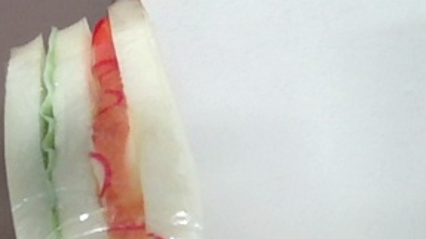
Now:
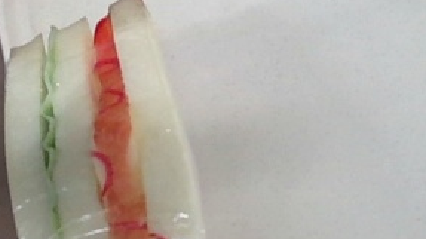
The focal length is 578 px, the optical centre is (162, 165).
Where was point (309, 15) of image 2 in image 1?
out of view
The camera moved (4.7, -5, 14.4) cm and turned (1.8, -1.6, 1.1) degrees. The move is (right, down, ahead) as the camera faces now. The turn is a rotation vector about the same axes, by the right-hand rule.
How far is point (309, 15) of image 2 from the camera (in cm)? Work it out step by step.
Match in image 1: out of view, so can't triangulate
Estimated depth ≈ 23.6 cm
